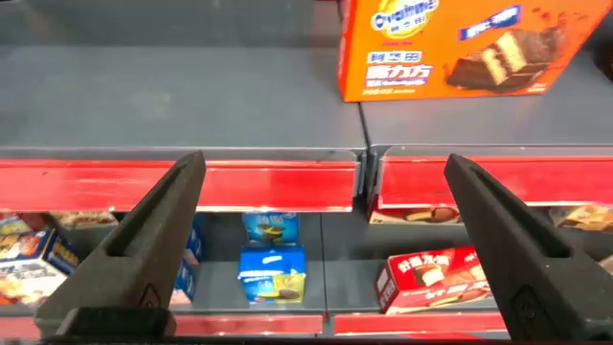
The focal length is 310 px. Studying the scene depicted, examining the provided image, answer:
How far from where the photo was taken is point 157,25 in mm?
337

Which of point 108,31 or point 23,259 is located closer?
point 108,31

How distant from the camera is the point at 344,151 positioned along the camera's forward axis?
231 mm

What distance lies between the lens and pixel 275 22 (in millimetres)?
347

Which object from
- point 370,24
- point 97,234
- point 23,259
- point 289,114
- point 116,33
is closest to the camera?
point 370,24

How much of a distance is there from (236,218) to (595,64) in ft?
2.032

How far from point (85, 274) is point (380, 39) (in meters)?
0.214

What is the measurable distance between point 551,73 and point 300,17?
247 mm

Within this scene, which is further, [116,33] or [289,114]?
[116,33]

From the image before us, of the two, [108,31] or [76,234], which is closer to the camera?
[108,31]

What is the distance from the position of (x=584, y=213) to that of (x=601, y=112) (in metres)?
0.483

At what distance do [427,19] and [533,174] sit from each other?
13.7 centimetres

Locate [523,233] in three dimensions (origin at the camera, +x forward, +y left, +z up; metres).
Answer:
(0.083, -0.059, -0.016)

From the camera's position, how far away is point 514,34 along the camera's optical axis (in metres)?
0.217

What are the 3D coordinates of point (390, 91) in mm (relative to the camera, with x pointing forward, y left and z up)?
(253, -70, 65)

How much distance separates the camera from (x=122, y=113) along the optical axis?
9.93 inches

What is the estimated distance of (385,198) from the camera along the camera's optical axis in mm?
238

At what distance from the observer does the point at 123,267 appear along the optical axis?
0.071 meters

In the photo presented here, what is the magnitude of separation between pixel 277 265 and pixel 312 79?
322mm

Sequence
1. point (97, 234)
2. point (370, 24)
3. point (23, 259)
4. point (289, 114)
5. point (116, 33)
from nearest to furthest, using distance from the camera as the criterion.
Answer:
1. point (370, 24)
2. point (289, 114)
3. point (116, 33)
4. point (23, 259)
5. point (97, 234)

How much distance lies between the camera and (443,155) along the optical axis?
227 millimetres

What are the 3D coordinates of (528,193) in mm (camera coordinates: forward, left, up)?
(236, -171, -16)

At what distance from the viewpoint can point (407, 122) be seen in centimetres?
24.5
